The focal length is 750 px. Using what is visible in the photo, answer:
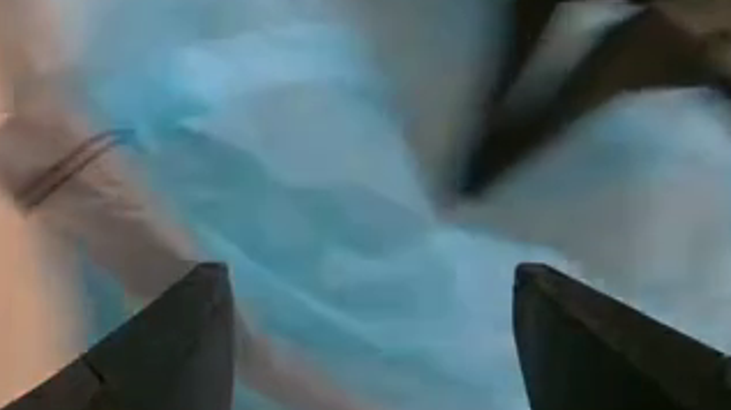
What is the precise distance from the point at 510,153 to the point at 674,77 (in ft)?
0.155

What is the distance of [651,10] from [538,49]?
0.030 m

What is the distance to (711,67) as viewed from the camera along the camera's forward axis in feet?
0.659

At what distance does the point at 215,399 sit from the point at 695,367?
5.1cm

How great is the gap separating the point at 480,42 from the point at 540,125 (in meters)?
0.031

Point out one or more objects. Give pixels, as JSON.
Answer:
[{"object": "liner", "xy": [261, 183]}]

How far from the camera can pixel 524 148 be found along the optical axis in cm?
21.4

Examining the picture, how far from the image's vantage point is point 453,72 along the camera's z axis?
0.731ft

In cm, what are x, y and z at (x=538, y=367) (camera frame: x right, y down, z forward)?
(2.2, 2.0, 9.8)

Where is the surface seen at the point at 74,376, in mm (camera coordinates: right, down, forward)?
(-27, 16, 68)

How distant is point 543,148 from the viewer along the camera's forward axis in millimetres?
214

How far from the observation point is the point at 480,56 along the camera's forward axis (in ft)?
0.722

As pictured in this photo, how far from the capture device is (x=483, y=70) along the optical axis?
21.7cm

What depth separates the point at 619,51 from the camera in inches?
7.91

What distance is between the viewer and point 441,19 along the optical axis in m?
0.221
